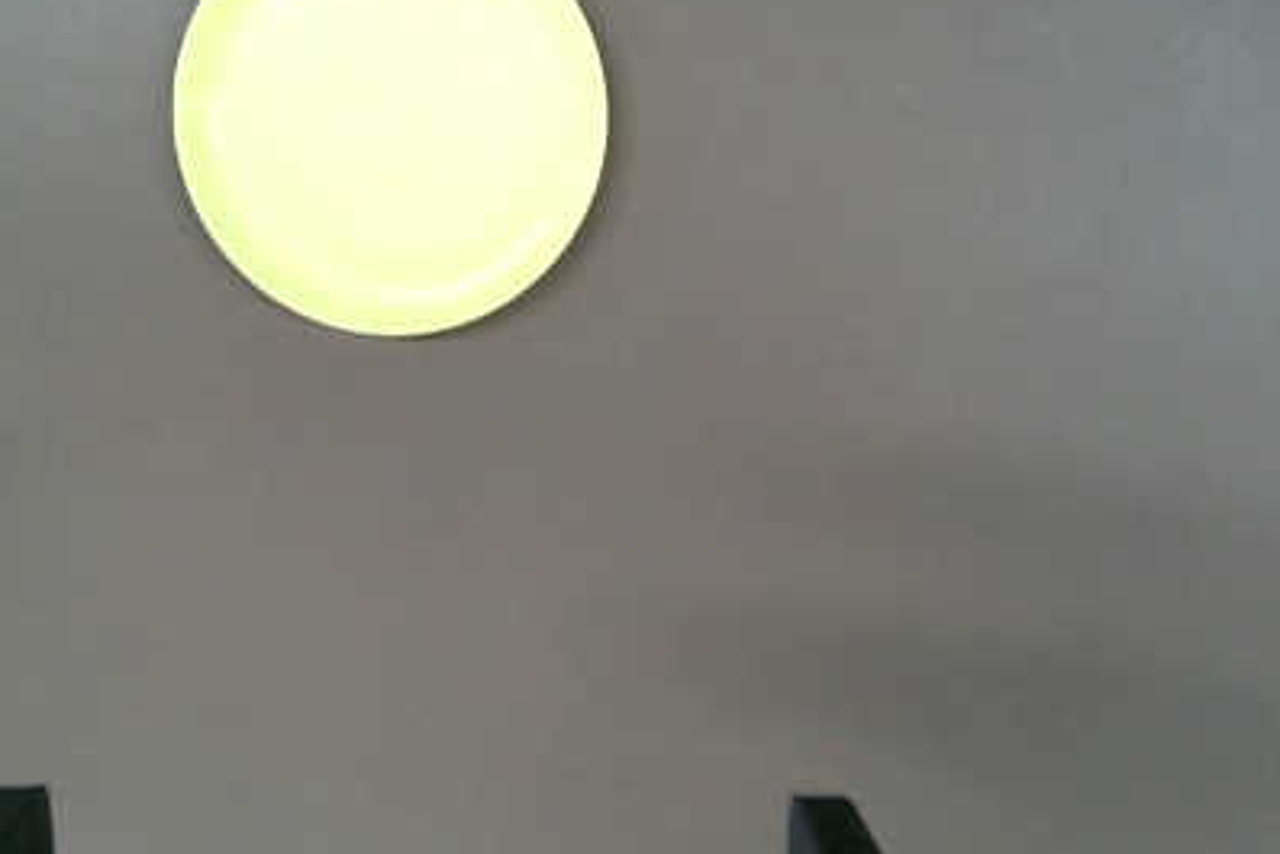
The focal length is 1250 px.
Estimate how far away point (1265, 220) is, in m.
0.531
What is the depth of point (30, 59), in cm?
54.8
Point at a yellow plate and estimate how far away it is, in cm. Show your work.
Location: (391, 107)
Endpoints: (175, 112), (604, 112)
Apparent span = 604 - 175 = 429 px
Physical span ≈ 18.5 cm
Distance = focal length · physical span / apparent span = 1250 · 18.5 / 429 = 53.9 cm
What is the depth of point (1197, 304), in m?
0.539
